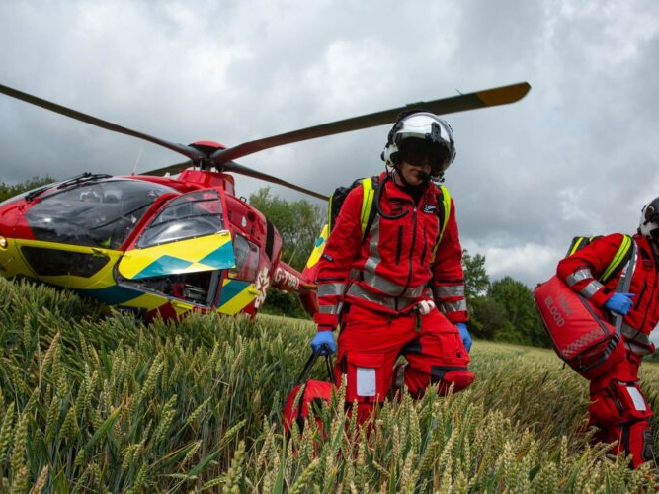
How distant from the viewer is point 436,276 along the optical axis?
10.8 feet

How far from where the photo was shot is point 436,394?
192 centimetres

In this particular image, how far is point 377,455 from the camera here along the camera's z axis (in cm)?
147

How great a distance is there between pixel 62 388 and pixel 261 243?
4917 millimetres

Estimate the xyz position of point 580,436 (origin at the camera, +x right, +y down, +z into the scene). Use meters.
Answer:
(1.87, 1.41, 3.29)

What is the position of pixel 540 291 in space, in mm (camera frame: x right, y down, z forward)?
(1772, 377, 3712)

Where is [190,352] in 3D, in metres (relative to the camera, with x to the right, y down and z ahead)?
(-0.81, 0.61, 2.64)

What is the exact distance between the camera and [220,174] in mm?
6932

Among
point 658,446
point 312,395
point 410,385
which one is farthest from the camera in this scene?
point 658,446

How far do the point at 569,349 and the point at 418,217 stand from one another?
155cm

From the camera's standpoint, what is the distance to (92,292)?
461 centimetres

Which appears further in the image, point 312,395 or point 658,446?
point 658,446

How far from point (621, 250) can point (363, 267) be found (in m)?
2.16

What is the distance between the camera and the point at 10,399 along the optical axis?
1.86 metres

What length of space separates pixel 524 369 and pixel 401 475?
386 centimetres

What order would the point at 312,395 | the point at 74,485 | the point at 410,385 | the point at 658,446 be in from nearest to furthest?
the point at 74,485 → the point at 312,395 → the point at 410,385 → the point at 658,446

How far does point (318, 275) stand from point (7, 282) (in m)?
4.45

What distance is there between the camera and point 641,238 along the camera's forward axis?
11.9ft

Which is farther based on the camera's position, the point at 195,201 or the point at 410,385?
the point at 195,201

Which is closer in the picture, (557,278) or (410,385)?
(410,385)

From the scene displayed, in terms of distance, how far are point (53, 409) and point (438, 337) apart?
210 cm

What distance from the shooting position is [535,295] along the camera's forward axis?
3.77m

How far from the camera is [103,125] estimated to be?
6.24 m
